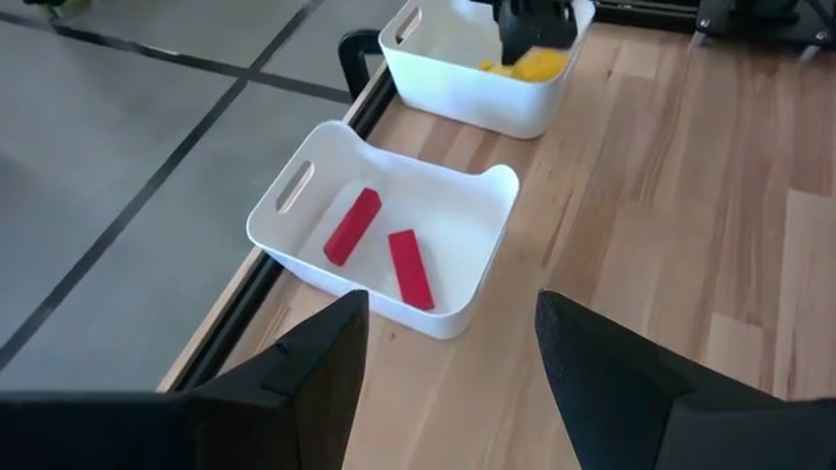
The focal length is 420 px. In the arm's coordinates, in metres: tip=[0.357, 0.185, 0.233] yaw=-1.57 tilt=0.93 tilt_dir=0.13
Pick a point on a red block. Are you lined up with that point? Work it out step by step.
Red block: pixel (344, 240)
Going straight down, the gripper lands at: (488, 439)
Offset right in the image ≈ -0.119 m
Offset up in the image ≈ 0.166 m
Image right, in the arm's axes = (cos(yaw), sin(yaw)) = (cos(-1.57), sin(-1.57)) = (0.001, -1.000)
Image up, in the arm's axes = (-sin(yaw), cos(yaw)) = (1.000, 0.001)
Move = offset right × image right + offset up × image up = -0.119 × (0.001, -1.000) + 0.166 × (1.000, 0.001) = (0.166, 0.119) m
Target = tip + move = (0.357, 0.185) + (0.166, 0.119) = (0.523, 0.304) m
Length of the move = √(0.166² + 0.119²) = 0.204 m
Lined up (within 0.02 m)? 0.204 ≥ 0.02, so no
